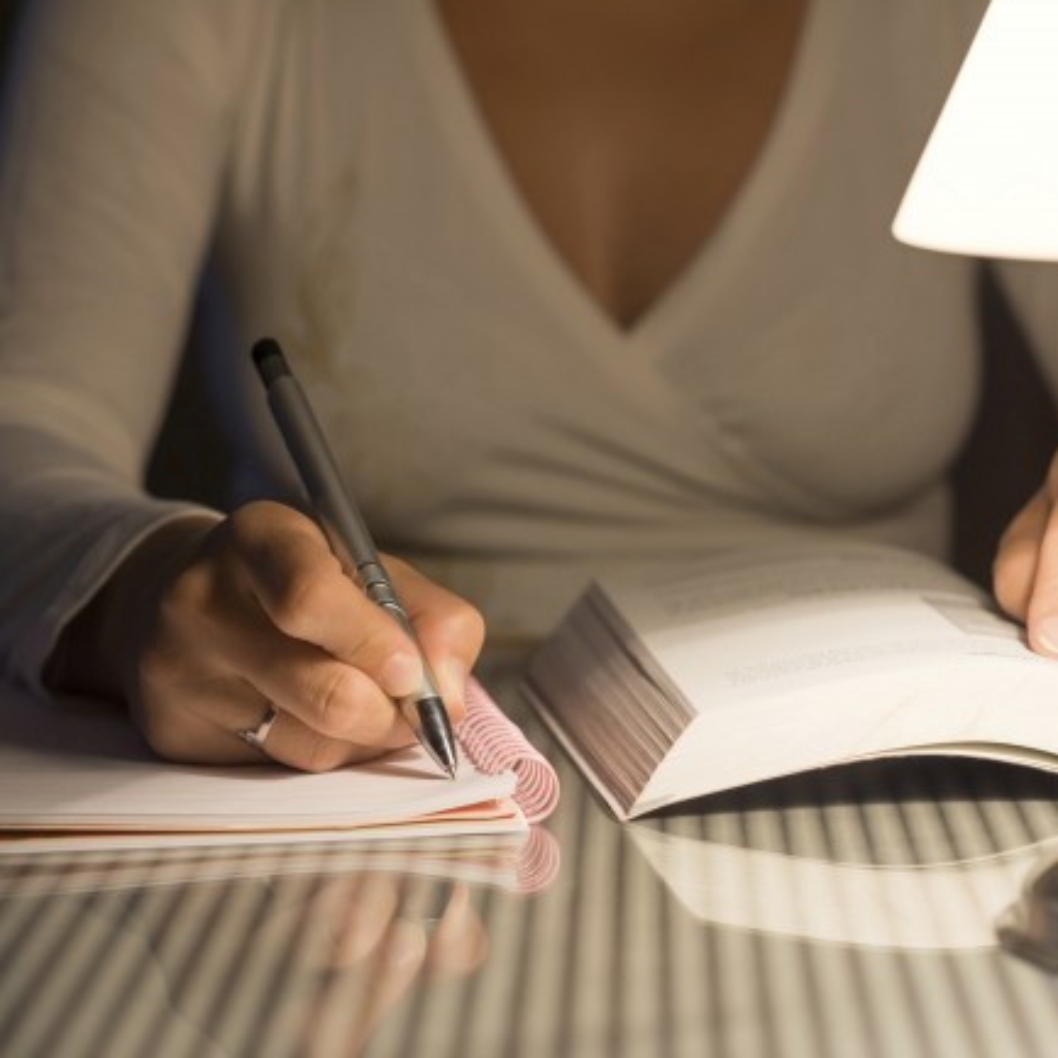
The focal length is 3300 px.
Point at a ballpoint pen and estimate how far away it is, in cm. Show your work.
Position in the image: (350, 533)
Edge pixels: (262, 338), (453, 773)
Size in the image = sqrt((453 - 262)**2 + (773 - 338)**2) = 475 px
Real size ~ 13.0 cm
Distance from the camera = focal length * real size / size in the image = 3300 * 13.0 / 475 = 90.3 cm
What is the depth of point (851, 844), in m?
0.841
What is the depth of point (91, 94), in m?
1.207
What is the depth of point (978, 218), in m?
0.812
